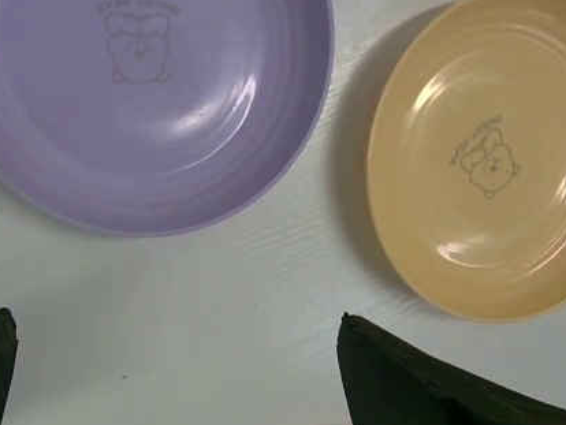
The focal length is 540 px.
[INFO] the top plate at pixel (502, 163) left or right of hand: Right.
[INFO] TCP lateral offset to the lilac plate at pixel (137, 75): Left: 1.1 in.
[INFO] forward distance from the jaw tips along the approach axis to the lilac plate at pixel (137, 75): 6.9 in.
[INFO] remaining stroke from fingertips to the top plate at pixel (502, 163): 7.2 in.
